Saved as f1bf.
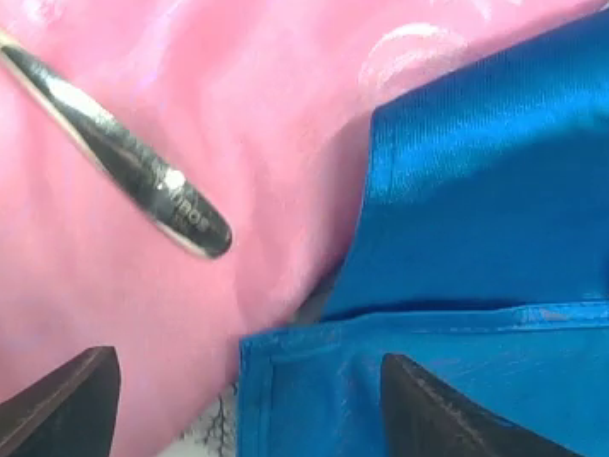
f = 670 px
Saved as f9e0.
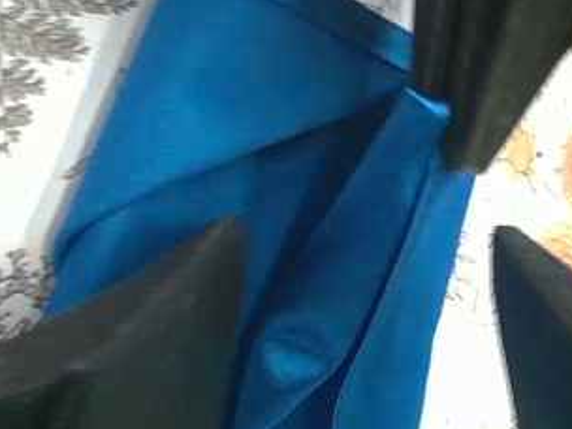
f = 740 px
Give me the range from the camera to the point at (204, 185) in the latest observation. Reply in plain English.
I'd estimate 154 mm.

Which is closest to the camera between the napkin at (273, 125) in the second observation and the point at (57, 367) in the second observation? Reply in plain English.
Pretty sure it's the point at (57, 367) in the second observation.

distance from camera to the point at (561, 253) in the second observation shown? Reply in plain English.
Maybe 256 mm.

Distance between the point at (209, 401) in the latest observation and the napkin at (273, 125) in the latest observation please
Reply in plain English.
Estimated: 57 mm.

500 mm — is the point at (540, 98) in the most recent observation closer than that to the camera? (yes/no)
yes

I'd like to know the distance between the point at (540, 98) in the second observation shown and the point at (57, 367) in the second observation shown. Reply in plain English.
They're about 205 mm apart.

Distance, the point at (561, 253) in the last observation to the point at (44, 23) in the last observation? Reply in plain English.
Looks like 189 mm.

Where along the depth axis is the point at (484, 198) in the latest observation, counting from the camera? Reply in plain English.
I'd say 228 mm.

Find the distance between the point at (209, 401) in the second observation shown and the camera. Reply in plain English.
Maybe 127 mm.

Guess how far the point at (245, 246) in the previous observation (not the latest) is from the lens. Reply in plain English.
181 mm.

